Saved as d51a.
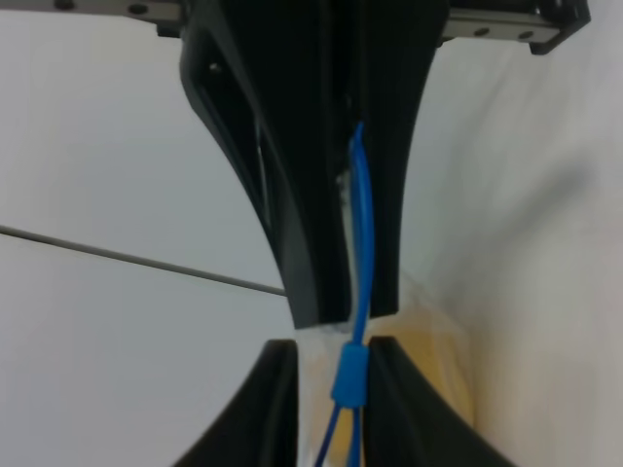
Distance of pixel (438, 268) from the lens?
351 millimetres
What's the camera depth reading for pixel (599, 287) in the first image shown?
260 millimetres
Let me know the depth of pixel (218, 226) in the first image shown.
443 millimetres
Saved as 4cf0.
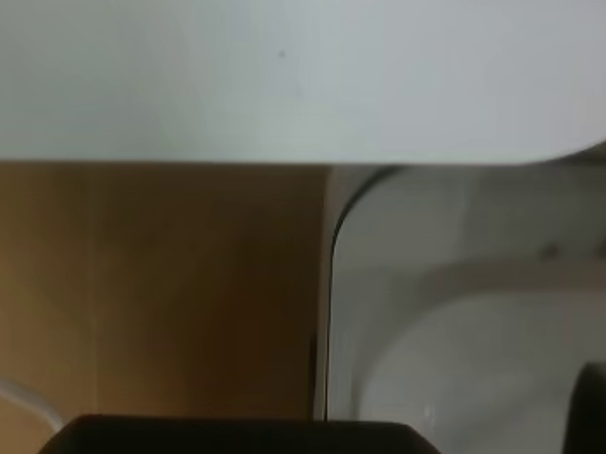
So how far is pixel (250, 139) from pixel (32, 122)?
46 millimetres
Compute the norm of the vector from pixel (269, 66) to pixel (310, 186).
75 millimetres
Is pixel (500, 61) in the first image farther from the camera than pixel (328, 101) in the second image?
yes
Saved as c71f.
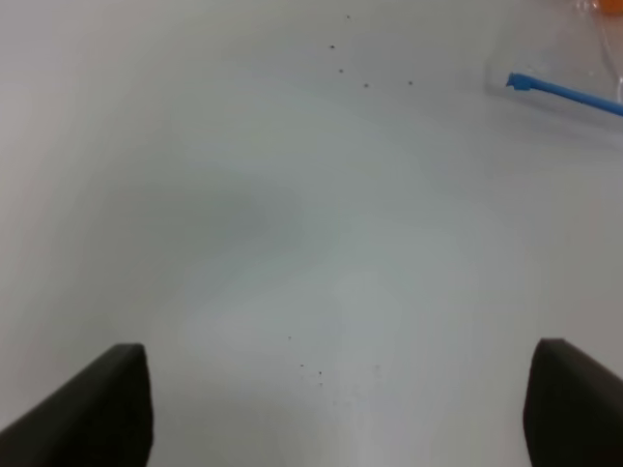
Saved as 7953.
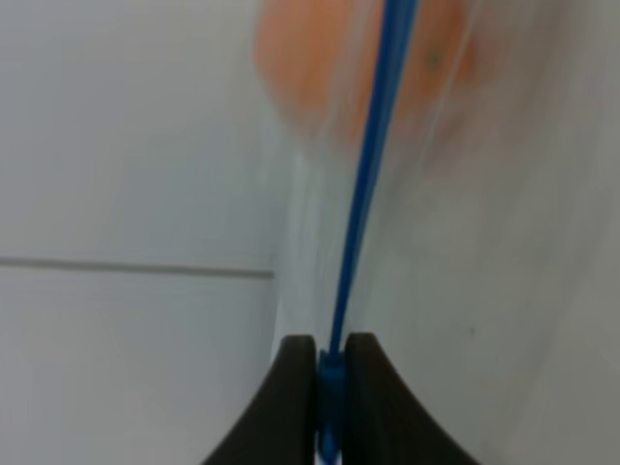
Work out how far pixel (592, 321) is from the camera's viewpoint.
217 millimetres
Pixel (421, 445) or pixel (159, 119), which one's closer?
pixel (421, 445)
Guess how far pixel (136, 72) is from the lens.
277 millimetres
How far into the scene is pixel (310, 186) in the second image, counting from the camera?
281 millimetres
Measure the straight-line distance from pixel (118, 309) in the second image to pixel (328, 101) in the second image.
110 millimetres
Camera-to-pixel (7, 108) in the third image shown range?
362 millimetres
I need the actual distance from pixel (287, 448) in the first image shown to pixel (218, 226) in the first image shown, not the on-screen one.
357 millimetres
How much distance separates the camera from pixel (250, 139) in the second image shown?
220 millimetres
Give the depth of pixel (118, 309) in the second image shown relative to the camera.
294 millimetres
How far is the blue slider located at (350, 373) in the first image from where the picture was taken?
109 millimetres
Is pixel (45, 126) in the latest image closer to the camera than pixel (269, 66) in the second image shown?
no
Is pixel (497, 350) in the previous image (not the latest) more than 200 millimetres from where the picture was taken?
yes
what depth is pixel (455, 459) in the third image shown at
306 millimetres
